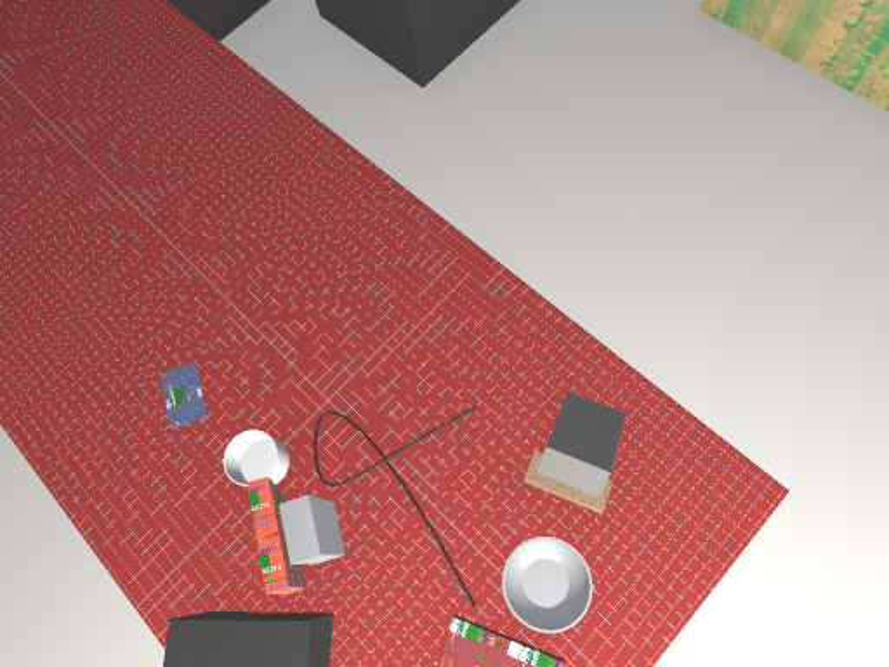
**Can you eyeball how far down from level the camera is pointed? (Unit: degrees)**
About 69 degrees.

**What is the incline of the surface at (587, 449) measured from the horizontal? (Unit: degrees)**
About 31 degrees.

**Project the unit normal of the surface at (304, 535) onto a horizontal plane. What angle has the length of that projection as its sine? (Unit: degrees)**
About 0 degrees.

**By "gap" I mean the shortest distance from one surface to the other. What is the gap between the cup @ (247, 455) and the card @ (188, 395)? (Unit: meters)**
About 0.083 metres.

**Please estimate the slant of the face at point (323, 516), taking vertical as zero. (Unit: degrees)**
About 0 degrees.

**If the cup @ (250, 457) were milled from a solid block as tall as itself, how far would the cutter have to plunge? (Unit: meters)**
About 0.044 metres.

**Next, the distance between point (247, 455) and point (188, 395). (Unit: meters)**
About 0.135 metres.

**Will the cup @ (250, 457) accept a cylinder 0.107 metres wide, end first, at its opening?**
No.

